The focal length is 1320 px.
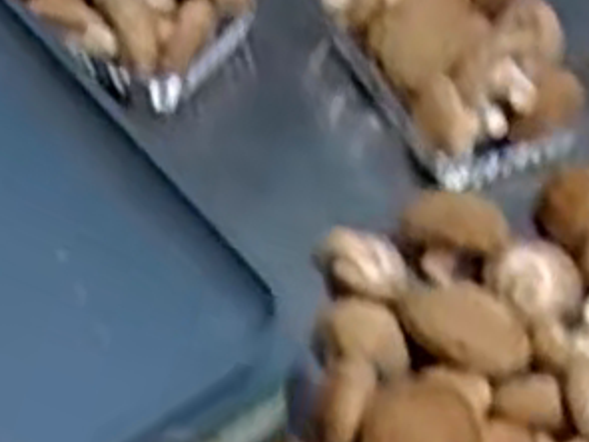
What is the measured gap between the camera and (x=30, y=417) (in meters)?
0.54

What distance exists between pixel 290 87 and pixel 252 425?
0.29 meters

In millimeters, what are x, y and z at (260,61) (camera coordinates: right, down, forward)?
(-21, -96, 801)

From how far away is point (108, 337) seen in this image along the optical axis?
54.5cm

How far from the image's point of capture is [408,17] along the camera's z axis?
2.461 ft

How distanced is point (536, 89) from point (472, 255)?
4.04 inches

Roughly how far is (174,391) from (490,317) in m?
0.18

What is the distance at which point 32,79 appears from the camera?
586 mm

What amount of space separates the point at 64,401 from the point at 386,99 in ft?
0.99

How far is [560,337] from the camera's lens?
0.64 meters

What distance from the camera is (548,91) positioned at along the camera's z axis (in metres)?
0.73

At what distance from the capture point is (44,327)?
1.791 ft

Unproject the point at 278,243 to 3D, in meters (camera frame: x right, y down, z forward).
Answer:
(-0.009, 0.012, 0.715)

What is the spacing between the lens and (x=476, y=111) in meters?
0.73

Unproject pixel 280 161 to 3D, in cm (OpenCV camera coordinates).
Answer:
(-0.9, -3.4, 75.9)

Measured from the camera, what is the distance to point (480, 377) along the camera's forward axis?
0.63 meters
